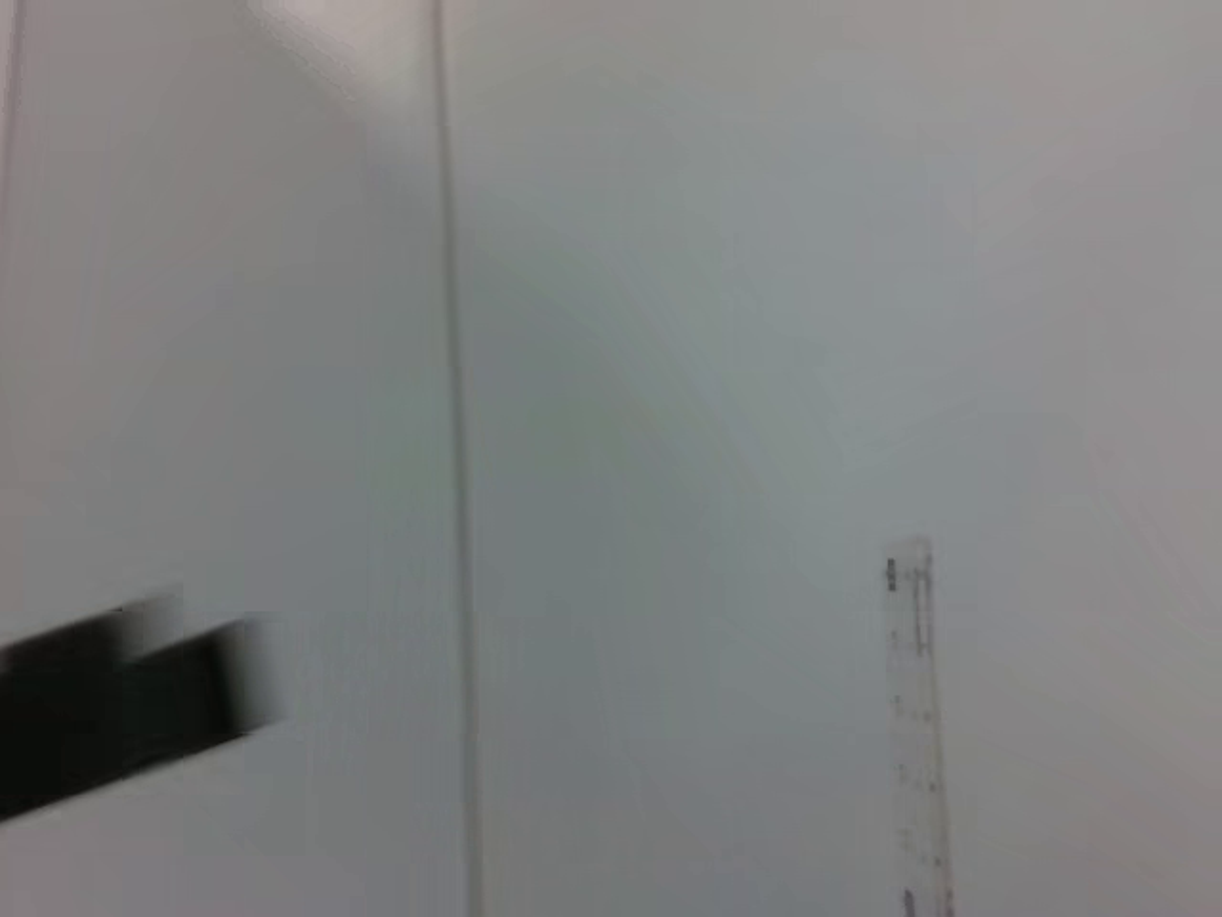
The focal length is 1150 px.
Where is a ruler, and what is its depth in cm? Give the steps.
Position in the image: (923, 830)
Endpoints: (889, 729), (941, 726)
Apparent size = sqrt((941 - 889)^2 + (729 - 726)^2) = 52 px
True size: about 1.9 cm
Depth = focal length * true size / apparent size = 1150 * 1.9 / 52 = 42.0 cm
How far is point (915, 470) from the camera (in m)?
0.47
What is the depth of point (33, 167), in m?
0.81
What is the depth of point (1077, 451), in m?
0.44
